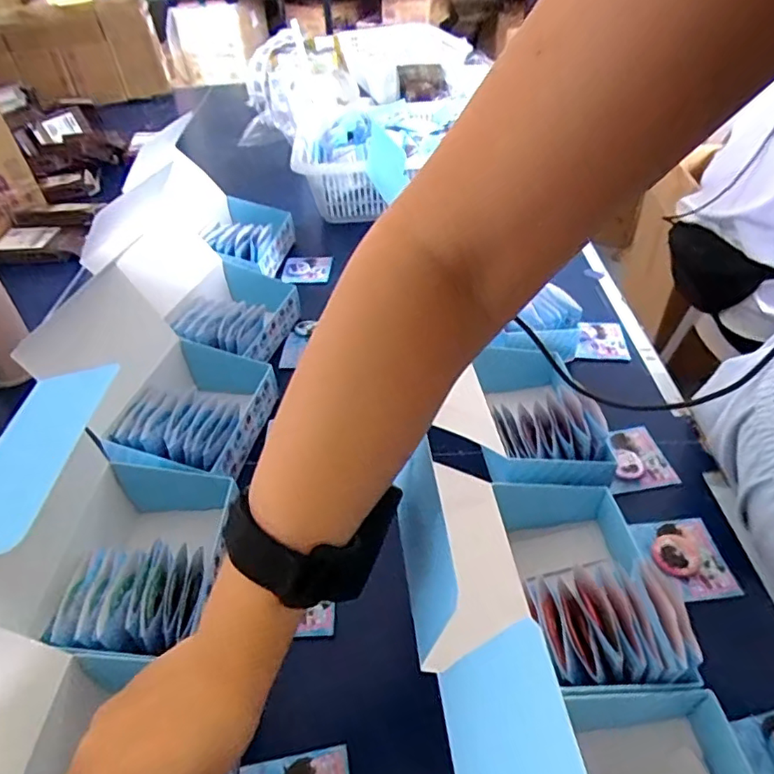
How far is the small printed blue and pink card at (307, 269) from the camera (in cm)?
78.8
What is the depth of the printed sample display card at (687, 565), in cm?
44.1
